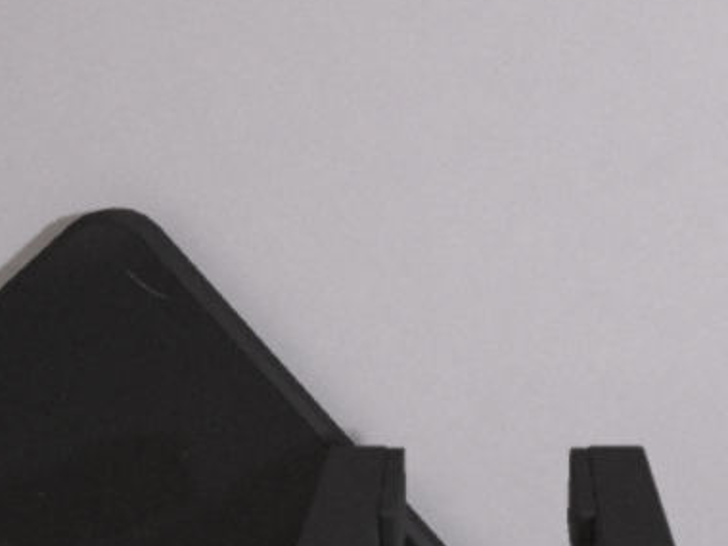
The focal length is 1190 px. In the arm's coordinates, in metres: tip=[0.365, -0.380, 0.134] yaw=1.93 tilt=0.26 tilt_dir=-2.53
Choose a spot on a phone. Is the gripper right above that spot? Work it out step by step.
Phone: pixel (188, 512)
Where the gripper would land: (505, 403)
Offset right in the picture ~ -0.055 m
Offset up in the picture ~ -0.018 m
Picture right, in the arm's axes = (cos(yaw), sin(yaw)) = (cos(1.93), sin(1.93)) = (-0.352, 0.936)
Picture up, in the arm's axes = (-sin(yaw), cos(yaw)) = (-0.936, -0.352)
Move = offset right * picture right + offset up * picture up = -0.055 * (-0.352, 0.936) + (-0.018) * (-0.936, -0.352) = (0.036, -0.045) m
Goal = tip + move = (0.365, -0.380) + (0.036, -0.045) = (0.401, -0.425) m
Distance to move = sqrt(0.036**2 + (-0.045)**2) = 0.058 m
Lined up (within 0.02 m)? 0.058 >= 0.02, so no
